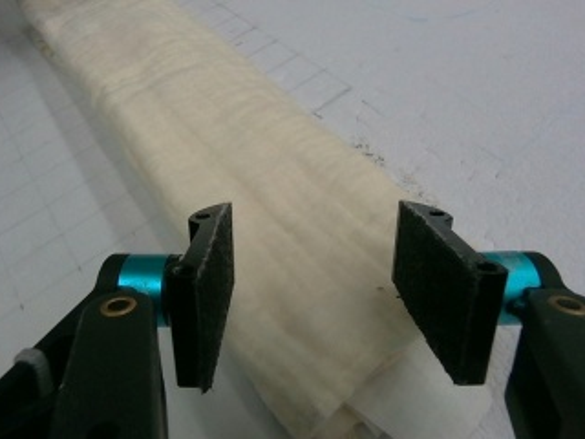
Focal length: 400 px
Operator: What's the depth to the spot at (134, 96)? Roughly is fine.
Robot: It's 18 cm away.
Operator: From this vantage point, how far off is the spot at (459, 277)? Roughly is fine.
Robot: It's 7 cm away.
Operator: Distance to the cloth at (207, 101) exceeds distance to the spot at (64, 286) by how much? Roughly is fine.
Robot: The cloth at (207, 101) sits 3 cm further back.
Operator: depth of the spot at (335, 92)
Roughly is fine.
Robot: The camera is 19 cm from the spot at (335, 92).
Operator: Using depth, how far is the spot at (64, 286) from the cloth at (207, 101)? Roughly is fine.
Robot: Best guess: 10 cm.
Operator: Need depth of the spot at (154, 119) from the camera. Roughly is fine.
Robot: 17 cm or so.
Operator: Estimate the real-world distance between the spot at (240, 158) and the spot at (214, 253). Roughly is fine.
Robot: About 8 cm.
